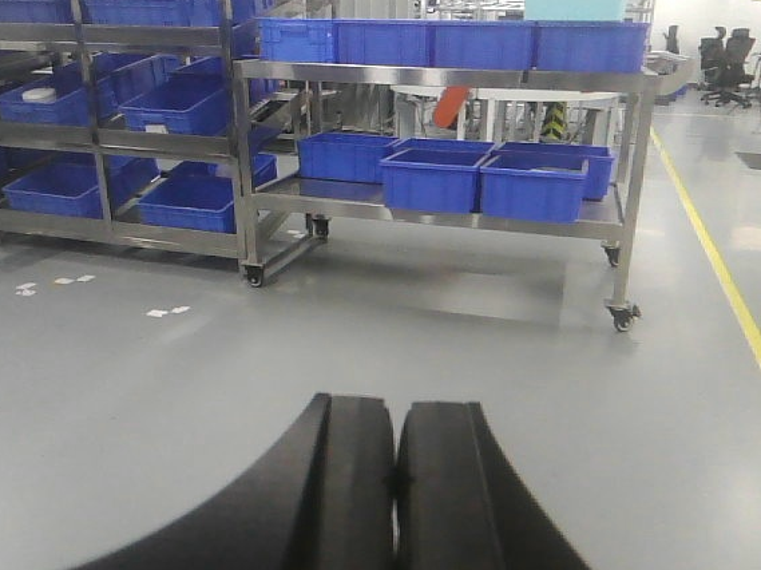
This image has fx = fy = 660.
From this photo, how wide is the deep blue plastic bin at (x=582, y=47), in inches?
About 6.0 inches across.
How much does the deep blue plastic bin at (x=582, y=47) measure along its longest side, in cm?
I'd guess 33.5 centimetres.
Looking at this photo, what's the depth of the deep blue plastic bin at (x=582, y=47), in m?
Somewhere near 2.163 metres.
